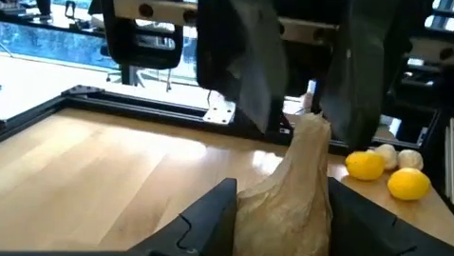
The lemon @ 408,183 measures 6.2cm across.
Measured from the camera, the lemon @ 408,183 is 47.2cm away.
